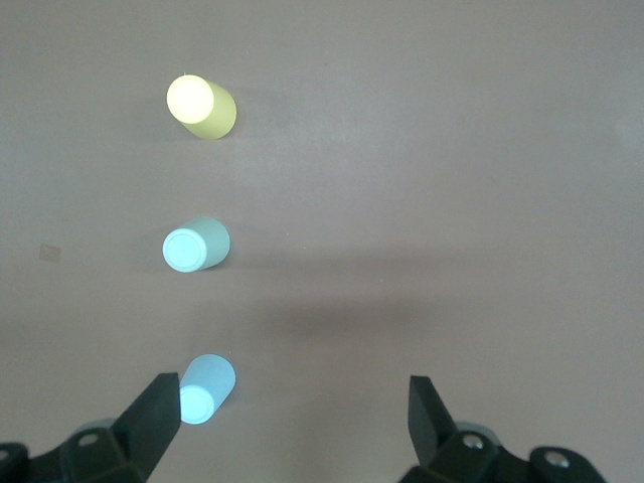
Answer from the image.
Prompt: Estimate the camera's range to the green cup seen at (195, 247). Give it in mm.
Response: The camera is separated from the green cup seen at (195, 247) by 484 millimeters.

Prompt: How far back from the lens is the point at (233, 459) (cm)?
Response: The point at (233, 459) is at a depth of 62.0 centimeters.

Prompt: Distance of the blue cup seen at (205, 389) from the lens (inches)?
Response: The depth of the blue cup seen at (205, 389) is 20.2 inches.

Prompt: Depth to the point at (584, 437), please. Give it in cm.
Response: The point at (584, 437) lies at roughly 61.2 centimeters from the camera.

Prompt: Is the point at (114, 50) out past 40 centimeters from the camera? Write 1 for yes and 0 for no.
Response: 1

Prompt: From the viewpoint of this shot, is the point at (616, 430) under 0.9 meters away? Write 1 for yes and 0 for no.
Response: 1

